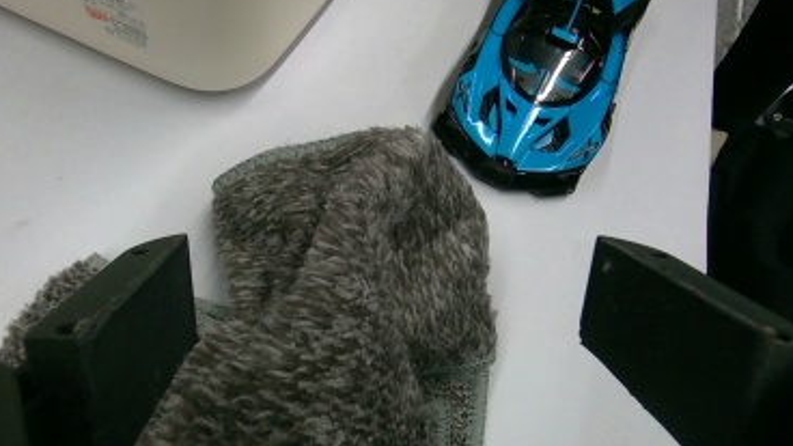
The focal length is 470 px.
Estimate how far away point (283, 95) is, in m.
0.212
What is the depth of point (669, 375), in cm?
7.6
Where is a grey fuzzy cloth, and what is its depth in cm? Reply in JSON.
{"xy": [326, 393], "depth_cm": 9.1}
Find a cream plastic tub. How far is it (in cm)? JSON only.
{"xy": [203, 26], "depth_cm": 16.2}
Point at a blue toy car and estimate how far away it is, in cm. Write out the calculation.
Pixel: (522, 123)
Opposite edges: (485, 30), (612, 94)
Size in the image = sqrt((612 - 485)**2 + (94 - 30)**2) = 142 px
Real size ~ 6.2 cm
Distance = focal length * real size / size in the image = 470 * 6.2 / 142 = 20.5 cm
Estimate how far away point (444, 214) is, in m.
0.148
